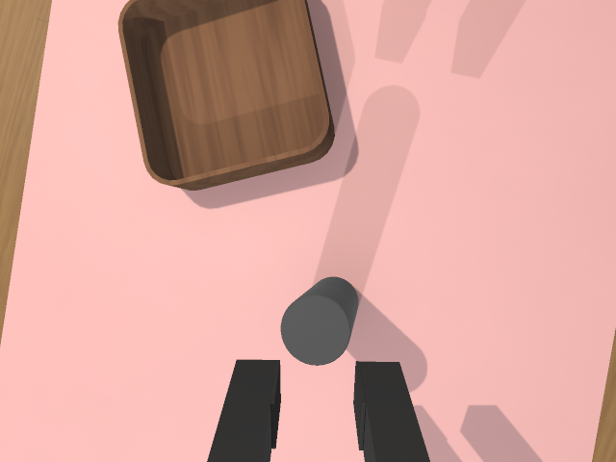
Operator: From the camera, how far is the cylinder at x=320, y=321 (meters)?
Robot: 0.169 metres.
Operator: Compute the norm of the vector from the cylinder at x=320, y=321 to the tray at x=224, y=89. Measure in meters.
Robot: 0.159 metres.
Operator: How far does pixel x=350, y=30 lie from the point of view of this shot (meters)?
Robot: 0.241 metres.
